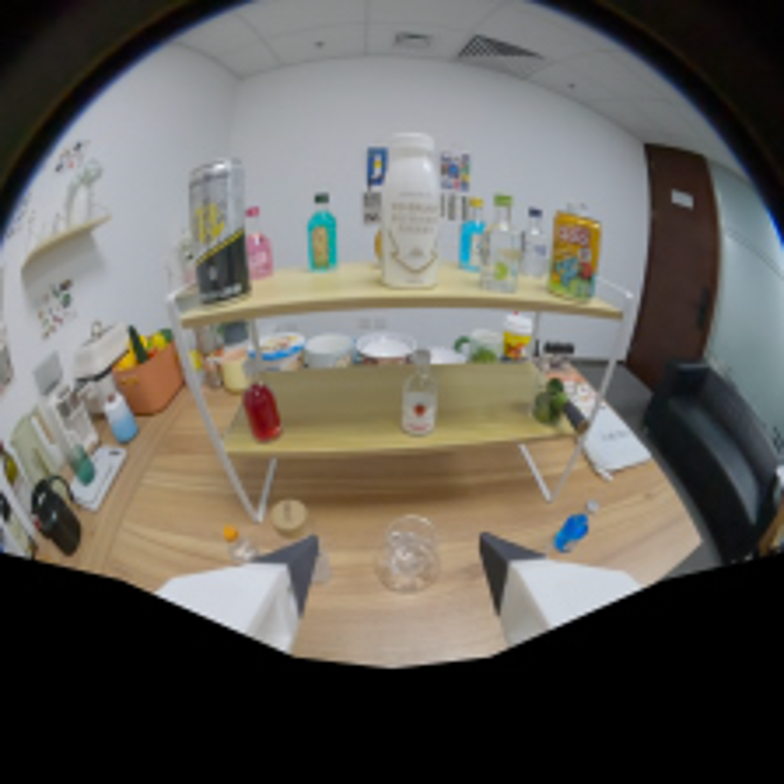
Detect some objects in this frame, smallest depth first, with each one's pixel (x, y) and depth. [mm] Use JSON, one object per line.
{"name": "black and silver can", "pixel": [215, 190], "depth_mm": 184}
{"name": "white bottle", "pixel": [411, 194], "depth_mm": 213}
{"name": "yellow drink can", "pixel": [575, 236], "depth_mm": 229}
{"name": "clear glass bottle", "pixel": [502, 243], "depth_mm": 242}
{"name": "round wooden lid", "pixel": [288, 516], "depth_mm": 275}
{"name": "clear glass cup", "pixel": [407, 561], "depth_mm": 306}
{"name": "clear glass bottle", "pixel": [239, 551], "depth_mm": 307}
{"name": "clear glass bottle", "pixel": [323, 225], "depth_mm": 315}
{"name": "red liquid bottle", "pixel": [260, 407], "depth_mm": 319}
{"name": "clear glass bottle", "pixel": [260, 250], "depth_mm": 325}
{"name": "clear glass bottle", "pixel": [418, 390], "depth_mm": 326}
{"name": "clear glass bottle", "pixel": [470, 232], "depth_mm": 329}
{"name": "clear glass bottle", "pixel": [537, 246], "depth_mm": 331}
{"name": "blue plastic object", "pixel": [575, 526], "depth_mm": 336}
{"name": "two-tier wooden shelf", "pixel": [341, 411], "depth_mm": 399}

